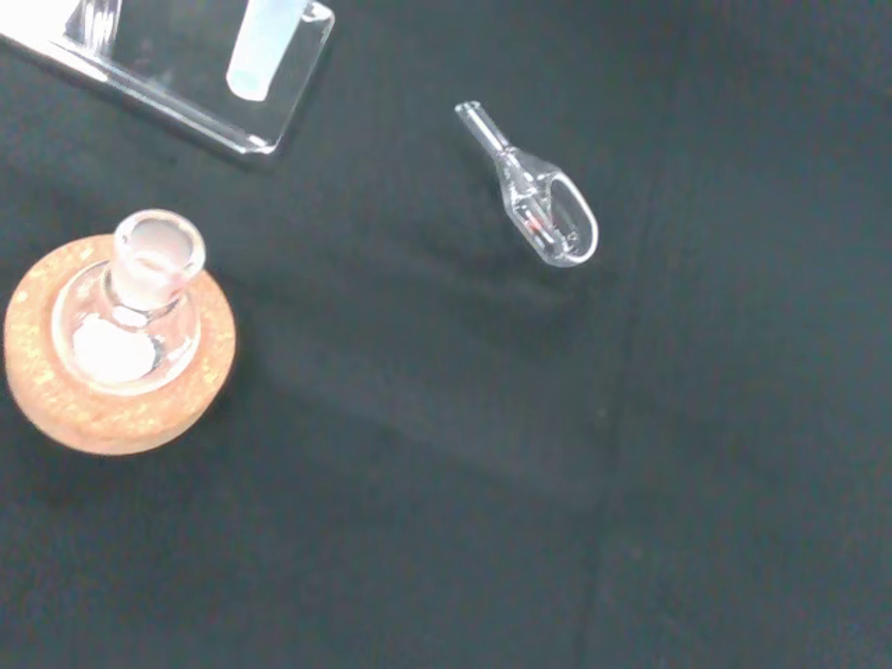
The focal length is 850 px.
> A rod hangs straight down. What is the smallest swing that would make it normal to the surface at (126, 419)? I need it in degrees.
Approx. 18°
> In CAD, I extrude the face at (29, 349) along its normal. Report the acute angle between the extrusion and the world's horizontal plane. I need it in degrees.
Approx. 57°
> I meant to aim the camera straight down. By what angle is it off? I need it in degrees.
Approx. 34°
